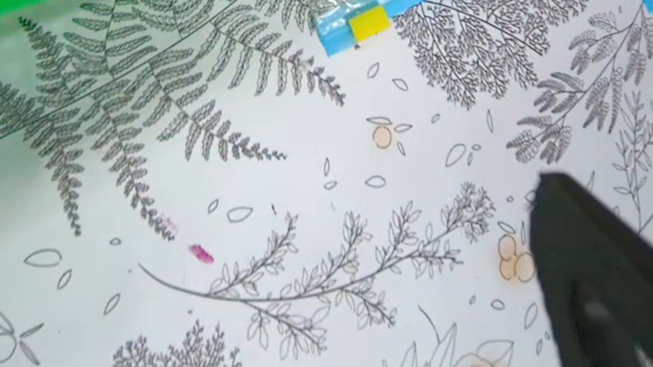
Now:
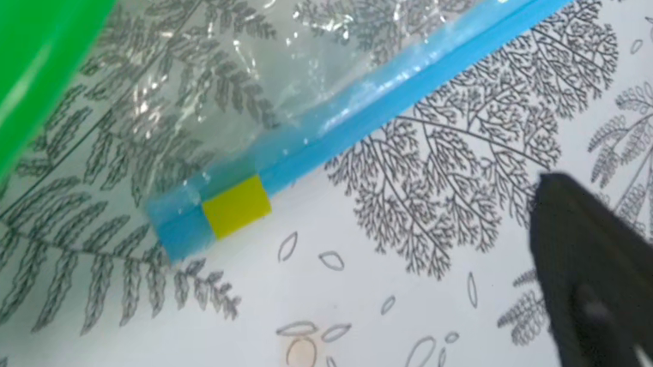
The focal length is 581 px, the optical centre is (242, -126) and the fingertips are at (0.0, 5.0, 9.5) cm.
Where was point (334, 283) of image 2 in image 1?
[401, 98]
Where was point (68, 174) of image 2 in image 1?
[246, 3]
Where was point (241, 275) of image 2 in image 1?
[345, 81]
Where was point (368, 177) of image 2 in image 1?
[423, 38]
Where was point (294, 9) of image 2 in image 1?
out of view
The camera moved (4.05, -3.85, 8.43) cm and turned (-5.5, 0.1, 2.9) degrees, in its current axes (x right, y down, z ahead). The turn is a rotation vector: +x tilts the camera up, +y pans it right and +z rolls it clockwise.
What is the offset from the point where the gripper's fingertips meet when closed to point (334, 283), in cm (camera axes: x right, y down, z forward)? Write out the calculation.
In image 1: (401, 98)
Lens distortion: small
Without the rotation = (401, 98) rotated by (5.5, -0.1, -2.9) degrees = (404, 28)
Shift in y = 28 − 283 = -255 px
Pixels from centre = 28 − (-126) = 154 px
Depth = (focal length × move down − pixels from centre × move ahead) ÷ shift = (581 × (-3.85) − 154 × 8.43) ÷ (-255) = (-2236.85 − 1298.22) ÷ (-255) = -3535.07 ÷ (-255) = 13.9 cm
Right of the camera ≈ 2.2 cm
Down from the camera ≈ 9.2 cm
From the fingertips = (right, down, depth) − fingertips = (2.2, 9.2, 13.9) − (0.0, 5.0, 9.5) = (2.2, 4.2, 4.4) cm
Between the fingers? no
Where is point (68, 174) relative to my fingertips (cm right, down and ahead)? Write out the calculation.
In image 1: (246, 3)
Lens distortion: small
Without the rotation = (246, 3) rotated by (5.5, -0.1, -2.9) degrees = (250, -55)
Shift in y = -55 − 174 = -229 px
Pixels from centre = -55 − (-126) = 71 px
Depth = (focal length × move down − pixels from centre × move ahead) ÷ shift = (581 × (-3.85) − 71 × 8.43) ÷ (-229) = (-2236.85 − 598.53) ÷ (-229) = -2835.38 ÷ (-229) = 12.4 cm
Right of the camera ≈ -3.7 cm
Down from the camera ≈ 6.0 cm
From the fingertips = (right, down, depth) − fingertips = (-3.7, 6.0, 12.4) − (0.0, 5.0, 9.5) = (-3.7, 1.0, 2.9) cm
Between the fingers? no
